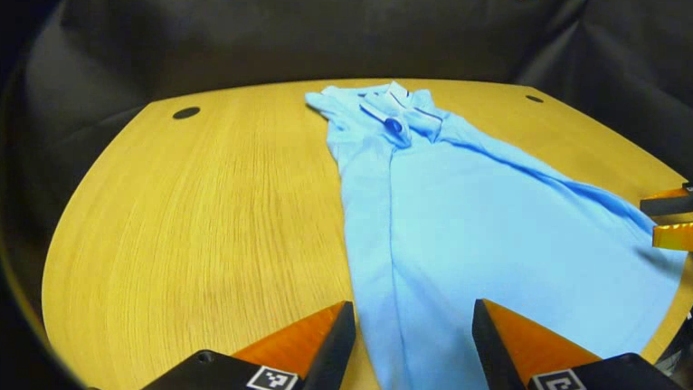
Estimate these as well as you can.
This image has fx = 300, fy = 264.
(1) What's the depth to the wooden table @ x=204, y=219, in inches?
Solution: 9 inches from the camera.
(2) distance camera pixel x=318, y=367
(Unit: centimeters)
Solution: Its depth is about 9 centimeters.
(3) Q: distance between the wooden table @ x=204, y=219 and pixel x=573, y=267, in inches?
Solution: About 13 inches.
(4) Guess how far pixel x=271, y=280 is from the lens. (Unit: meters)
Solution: Maybe 0.19 meters.
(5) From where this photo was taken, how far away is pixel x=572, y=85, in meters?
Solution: 0.72 meters, roughly.
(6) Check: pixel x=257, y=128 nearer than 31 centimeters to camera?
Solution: nope
